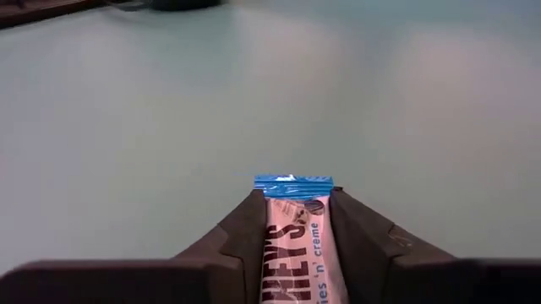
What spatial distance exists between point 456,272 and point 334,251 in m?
0.051

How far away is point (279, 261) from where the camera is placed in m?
0.089

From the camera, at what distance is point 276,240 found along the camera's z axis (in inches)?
3.67

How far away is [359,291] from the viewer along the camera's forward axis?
79 millimetres

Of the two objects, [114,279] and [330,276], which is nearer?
[114,279]

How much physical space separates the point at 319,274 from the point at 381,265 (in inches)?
1.03

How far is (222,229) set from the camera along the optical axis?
7.3 cm

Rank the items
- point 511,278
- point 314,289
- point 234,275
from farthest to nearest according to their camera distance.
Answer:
point 314,289 → point 234,275 → point 511,278

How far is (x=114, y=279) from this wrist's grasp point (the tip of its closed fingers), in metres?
0.080

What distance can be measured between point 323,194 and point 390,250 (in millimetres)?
47

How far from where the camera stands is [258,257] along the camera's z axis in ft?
0.294

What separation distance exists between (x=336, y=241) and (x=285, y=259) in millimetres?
19

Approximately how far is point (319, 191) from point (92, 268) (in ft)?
0.280

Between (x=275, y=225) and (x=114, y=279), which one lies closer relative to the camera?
(x=114, y=279)

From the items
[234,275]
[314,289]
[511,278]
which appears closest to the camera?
[511,278]

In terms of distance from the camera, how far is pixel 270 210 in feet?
0.332

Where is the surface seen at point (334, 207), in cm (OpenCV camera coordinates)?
(2.2, 1.9, 9.7)

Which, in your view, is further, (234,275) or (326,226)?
(326,226)

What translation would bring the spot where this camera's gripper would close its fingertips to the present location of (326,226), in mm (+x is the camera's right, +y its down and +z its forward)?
(9, 6, -13)

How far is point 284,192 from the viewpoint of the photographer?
0.356ft

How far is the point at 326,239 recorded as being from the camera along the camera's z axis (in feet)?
0.306

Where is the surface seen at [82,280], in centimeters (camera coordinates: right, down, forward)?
(-2.5, 1.7, 3.6)

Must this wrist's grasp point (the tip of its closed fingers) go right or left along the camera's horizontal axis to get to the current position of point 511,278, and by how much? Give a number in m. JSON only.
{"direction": "right", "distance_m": 0.021}

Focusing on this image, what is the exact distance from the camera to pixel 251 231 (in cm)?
7.7

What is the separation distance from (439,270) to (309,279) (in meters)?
0.046

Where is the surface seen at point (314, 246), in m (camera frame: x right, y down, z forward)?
(0.014, 0.031, 0.092)
